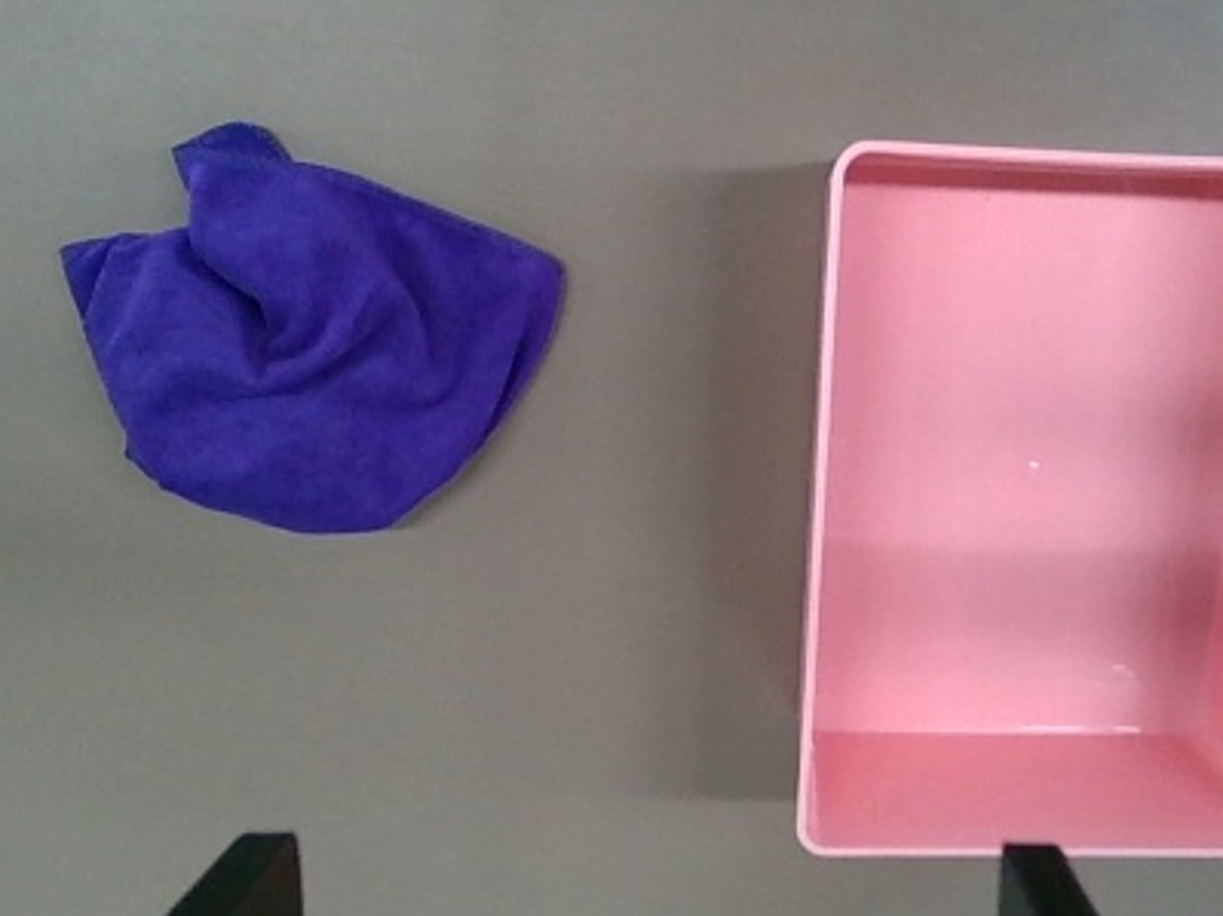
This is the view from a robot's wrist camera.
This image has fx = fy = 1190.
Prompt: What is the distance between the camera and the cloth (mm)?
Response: 542mm.

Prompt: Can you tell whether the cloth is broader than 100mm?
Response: Yes.

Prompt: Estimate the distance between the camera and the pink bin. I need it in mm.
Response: 594mm.

